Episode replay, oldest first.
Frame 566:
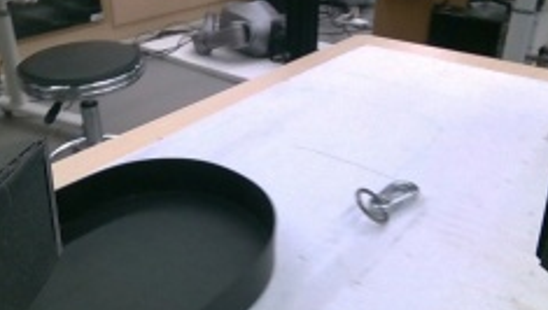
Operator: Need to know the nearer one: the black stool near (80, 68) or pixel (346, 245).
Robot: Pixel (346, 245)
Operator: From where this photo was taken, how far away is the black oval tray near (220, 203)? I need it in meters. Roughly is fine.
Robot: 0.38 metres
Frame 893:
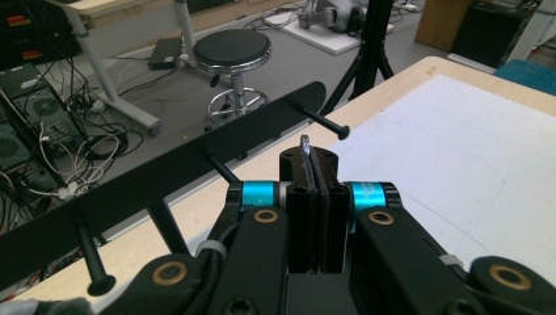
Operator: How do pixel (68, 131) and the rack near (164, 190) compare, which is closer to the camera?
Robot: The rack near (164, 190)
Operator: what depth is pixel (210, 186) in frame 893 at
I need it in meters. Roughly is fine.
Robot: 0.40 metres
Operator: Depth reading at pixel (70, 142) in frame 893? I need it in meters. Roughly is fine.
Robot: 1.35 metres
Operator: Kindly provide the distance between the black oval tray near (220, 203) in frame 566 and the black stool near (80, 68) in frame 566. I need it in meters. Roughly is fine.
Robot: 0.98 metres
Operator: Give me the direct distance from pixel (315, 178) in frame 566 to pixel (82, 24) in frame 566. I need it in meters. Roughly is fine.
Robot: 2.71 metres
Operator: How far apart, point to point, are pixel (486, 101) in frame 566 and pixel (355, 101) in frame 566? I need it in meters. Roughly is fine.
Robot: 0.14 metres
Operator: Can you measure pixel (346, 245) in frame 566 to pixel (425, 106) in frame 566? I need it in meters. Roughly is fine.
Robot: 0.26 metres
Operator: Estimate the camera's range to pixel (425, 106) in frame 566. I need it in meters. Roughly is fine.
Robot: 0.55 metres
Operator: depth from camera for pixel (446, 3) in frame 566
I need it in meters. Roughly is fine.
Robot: 2.40 metres
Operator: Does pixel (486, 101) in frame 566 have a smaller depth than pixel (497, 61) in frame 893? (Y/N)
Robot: Y
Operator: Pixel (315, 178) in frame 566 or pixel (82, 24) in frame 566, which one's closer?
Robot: Pixel (315, 178) in frame 566
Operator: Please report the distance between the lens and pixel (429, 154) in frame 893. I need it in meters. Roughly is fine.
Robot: 0.41 metres
